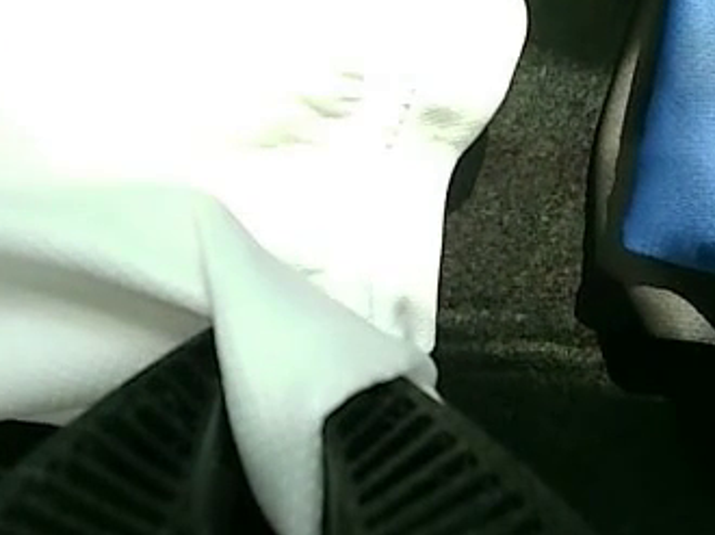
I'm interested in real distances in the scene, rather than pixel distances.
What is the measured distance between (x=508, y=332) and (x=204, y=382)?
0.126 m

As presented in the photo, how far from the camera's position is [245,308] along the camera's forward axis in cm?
12.9

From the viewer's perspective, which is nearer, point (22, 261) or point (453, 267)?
point (22, 261)

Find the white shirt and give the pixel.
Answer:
[27, 109]

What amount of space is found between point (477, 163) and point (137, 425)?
14.0cm

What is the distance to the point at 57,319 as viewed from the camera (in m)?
0.146

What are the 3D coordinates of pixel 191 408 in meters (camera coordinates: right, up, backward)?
(-0.019, -0.016, -0.114)

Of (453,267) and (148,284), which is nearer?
(148,284)

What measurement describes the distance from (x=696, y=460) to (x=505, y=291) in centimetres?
6.0

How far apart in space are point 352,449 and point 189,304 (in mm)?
40

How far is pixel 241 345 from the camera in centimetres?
12.3

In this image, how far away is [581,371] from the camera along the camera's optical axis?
0.770 ft

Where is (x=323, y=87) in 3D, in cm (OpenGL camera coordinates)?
(-0.6, 3.1, -16.9)

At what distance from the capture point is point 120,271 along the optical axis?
0.457 ft

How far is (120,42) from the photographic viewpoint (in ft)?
0.548

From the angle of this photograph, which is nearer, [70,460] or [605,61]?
[70,460]

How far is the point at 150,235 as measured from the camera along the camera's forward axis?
0.467 ft

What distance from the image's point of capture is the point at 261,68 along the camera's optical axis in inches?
6.62
